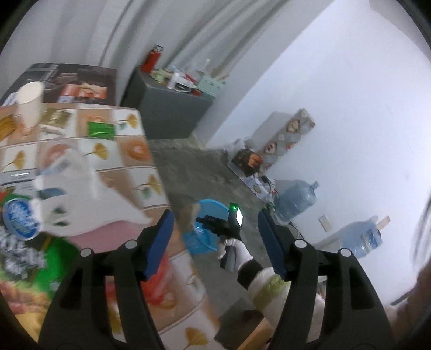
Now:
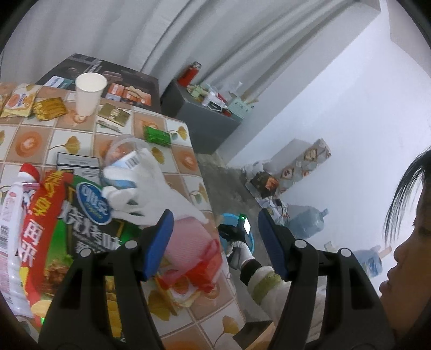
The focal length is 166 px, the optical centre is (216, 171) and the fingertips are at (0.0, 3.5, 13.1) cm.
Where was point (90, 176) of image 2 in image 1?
[29, 189]
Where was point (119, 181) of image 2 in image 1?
[46, 190]
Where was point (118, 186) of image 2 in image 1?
[45, 196]
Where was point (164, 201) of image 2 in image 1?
[93, 204]
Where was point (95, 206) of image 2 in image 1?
[23, 221]
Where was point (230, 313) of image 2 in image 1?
[194, 324]
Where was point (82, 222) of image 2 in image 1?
[8, 239]
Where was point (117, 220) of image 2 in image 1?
[43, 233]
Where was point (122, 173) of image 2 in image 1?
[49, 181]
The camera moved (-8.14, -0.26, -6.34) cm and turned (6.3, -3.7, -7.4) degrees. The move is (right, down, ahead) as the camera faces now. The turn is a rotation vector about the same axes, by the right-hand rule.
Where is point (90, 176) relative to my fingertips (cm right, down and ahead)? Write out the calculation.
Same point in image 1: (29, 189)
Lens distortion: too large to triangulate
Estimated depth: about 19.8 cm
Right of the camera: about -19.1 cm
Down from the camera: about 0.8 cm
Offset = (right, down, depth) - fingertips = (-19.1, 0.8, 19.8) - (0.0, 3.5, 13.1) = (-19.1, -2.7, 6.7) cm
Between the fingers? no
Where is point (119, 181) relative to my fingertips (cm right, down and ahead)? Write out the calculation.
Same point in image 1: (46, 190)
Lens distortion: too large to triangulate
Estimated depth: about 20.4 cm
Right of the camera: about -13.6 cm
Down from the camera: about 1.5 cm
Offset = (right, down, depth) - fingertips = (-13.6, 1.5, 20.4) - (0.0, 3.5, 13.1) = (-13.6, -2.0, 7.3) cm
Between the fingers? no
